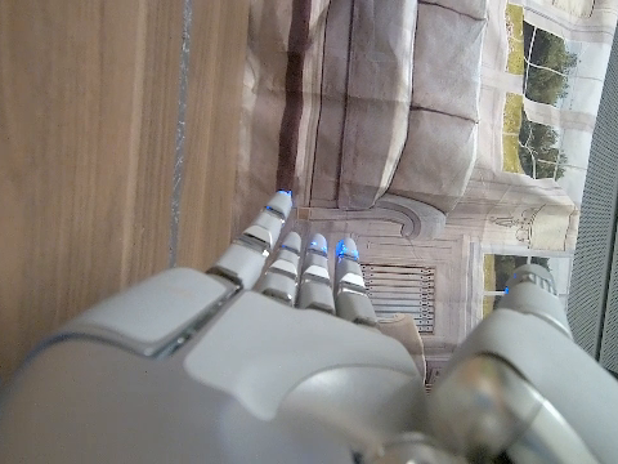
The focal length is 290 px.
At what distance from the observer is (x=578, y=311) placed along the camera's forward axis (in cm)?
113.4

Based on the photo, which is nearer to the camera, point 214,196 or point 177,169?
point 177,169

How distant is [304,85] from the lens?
0.545 metres

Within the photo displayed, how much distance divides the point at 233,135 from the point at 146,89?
0.277 m

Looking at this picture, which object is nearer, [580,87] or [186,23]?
[186,23]

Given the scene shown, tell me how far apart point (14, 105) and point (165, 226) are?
0.525 feet

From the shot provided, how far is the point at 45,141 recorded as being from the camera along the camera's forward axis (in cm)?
16.3

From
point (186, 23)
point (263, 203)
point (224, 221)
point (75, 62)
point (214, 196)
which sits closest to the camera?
point (75, 62)

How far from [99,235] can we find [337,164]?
0.389 metres

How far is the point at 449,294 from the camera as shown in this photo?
1.974 feet

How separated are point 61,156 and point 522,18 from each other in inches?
31.81

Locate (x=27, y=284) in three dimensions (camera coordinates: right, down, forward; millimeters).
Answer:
(-134, 24, 159)

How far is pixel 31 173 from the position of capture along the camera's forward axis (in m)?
0.156

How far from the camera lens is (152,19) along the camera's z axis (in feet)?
0.811

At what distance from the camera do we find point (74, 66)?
176 mm

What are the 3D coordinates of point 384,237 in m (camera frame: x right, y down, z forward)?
(0.165, 0.012, 0.600)

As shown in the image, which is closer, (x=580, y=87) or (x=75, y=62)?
(x=75, y=62)

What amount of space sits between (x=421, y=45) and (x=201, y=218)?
1.574ft

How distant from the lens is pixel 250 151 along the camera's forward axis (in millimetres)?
562

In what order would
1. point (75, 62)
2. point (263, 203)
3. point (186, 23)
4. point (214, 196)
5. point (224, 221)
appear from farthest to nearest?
point (263, 203) → point (224, 221) → point (214, 196) → point (186, 23) → point (75, 62)

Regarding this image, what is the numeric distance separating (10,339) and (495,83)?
2.341 ft

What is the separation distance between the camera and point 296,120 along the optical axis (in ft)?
1.788

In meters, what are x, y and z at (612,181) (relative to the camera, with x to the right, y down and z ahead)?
(1.297, -0.203, 1.060)
